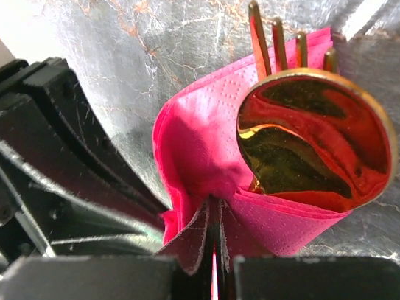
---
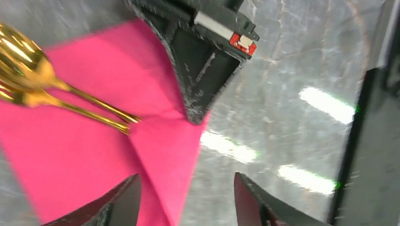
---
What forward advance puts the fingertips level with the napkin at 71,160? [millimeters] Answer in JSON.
{"result_mm": 56}
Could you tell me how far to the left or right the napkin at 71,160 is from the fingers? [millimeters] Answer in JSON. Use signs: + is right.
{"right_mm": -100}
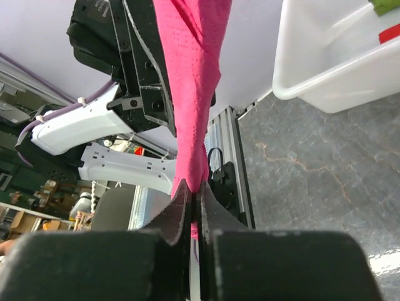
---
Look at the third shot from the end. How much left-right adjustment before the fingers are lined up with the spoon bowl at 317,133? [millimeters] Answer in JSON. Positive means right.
{"right_mm": 30}
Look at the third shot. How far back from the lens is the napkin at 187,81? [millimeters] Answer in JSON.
{"result_mm": 88}
